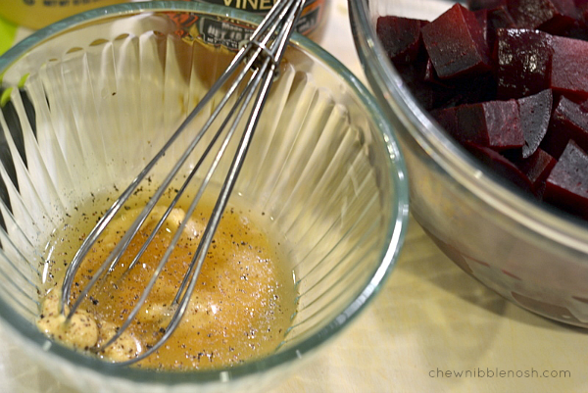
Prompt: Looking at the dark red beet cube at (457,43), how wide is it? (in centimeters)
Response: 2.0

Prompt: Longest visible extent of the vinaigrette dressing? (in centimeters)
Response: 8.3

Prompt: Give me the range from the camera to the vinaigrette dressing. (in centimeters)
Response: 28.1

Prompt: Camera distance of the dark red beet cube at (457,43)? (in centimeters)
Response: 29.3

